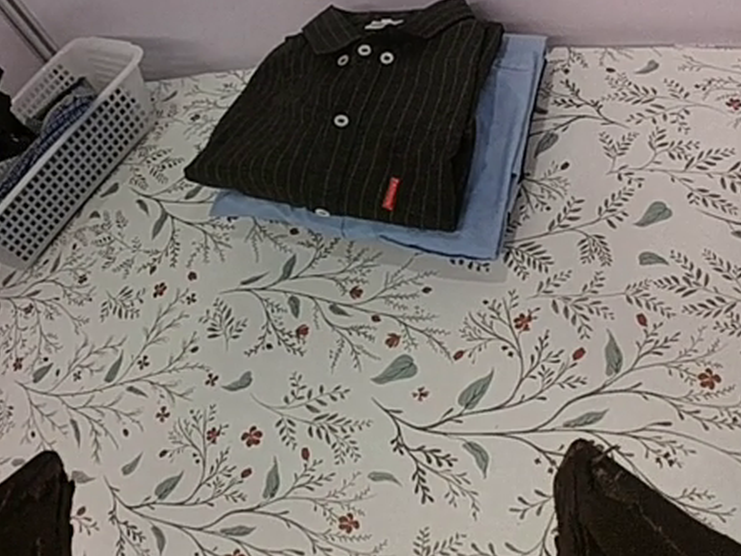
How far does the black pinstriped shirt near <348, 124> sit to either side of the jaws, in cm?
3.4 cm to the right
What left-right shift would put the TCP in line with the light blue shirt near <508, 94>, in cm?
16.7 cm to the right
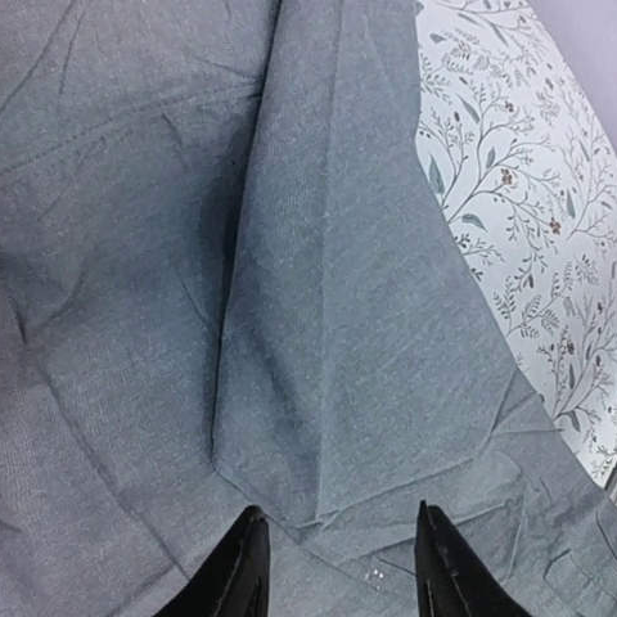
How far does the cloth near <205, 283> sit to either side of the jaws, in cm?
6.7 cm to the left
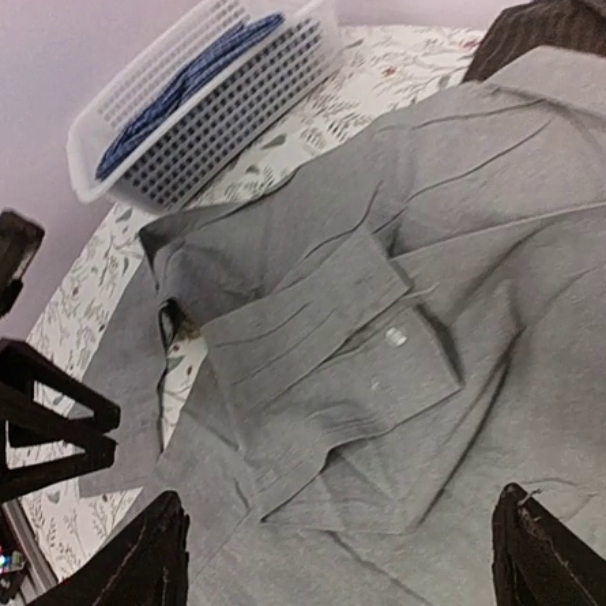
How far does the blue checked cloth near <241, 37> sit to either side of the jaws, in cm?
8.1 cm to the left
